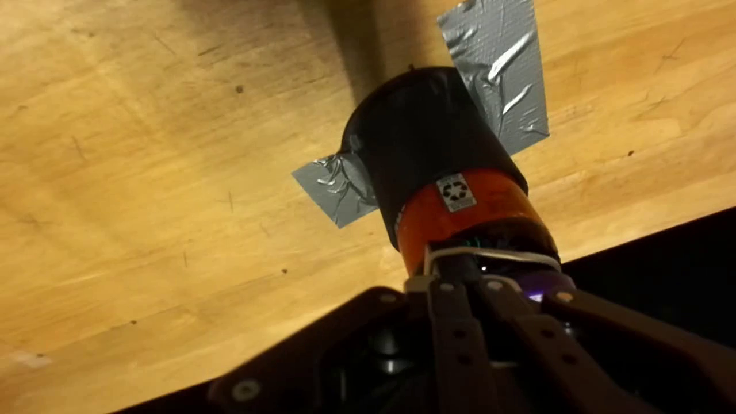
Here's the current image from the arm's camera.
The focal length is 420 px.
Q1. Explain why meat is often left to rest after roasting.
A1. Resting lets the juices settle back through the meat, so less runs out when it is carved.

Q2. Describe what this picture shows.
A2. A dark gripper is at an orange and dark object sitting in a black cylindrical holder that is taped to a wooden tabletop.

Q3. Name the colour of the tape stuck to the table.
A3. The tape is silver-grey.

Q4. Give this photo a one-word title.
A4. Gripping

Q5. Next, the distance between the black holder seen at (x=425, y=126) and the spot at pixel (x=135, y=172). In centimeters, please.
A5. approximately 17 cm

